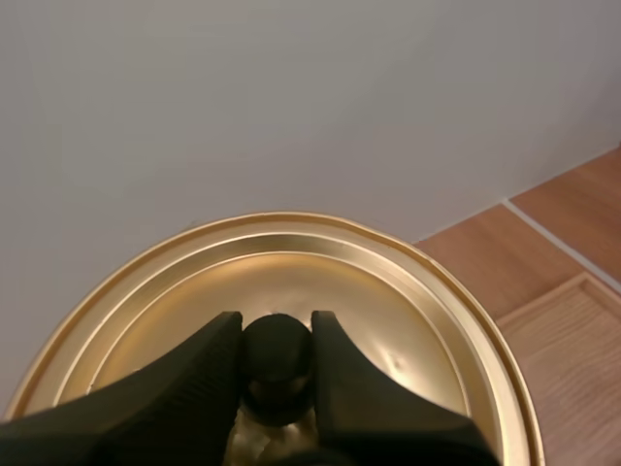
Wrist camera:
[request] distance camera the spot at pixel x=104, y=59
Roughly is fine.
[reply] Around 0.21 meters.
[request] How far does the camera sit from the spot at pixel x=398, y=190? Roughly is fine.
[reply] 0.42 meters or so.
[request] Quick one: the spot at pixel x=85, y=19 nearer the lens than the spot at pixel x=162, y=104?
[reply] Yes.
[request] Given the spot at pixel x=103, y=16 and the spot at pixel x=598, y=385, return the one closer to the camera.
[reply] The spot at pixel x=103, y=16 is nearer the lens.
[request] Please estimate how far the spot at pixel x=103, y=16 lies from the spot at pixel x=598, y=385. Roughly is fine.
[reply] Around 0.50 meters, point to point.
